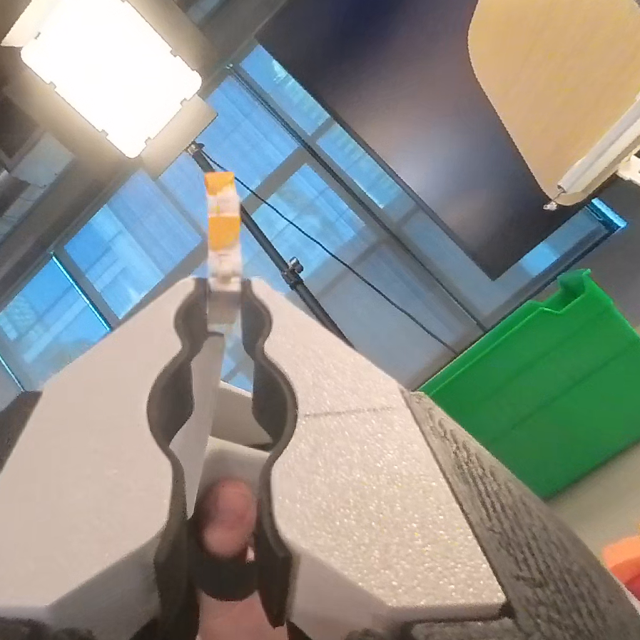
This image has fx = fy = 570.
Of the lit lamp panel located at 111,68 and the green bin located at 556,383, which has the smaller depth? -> The green bin.
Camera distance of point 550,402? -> 0.409 m.
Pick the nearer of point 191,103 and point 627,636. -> Point 627,636.
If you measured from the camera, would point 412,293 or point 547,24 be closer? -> Point 547,24.
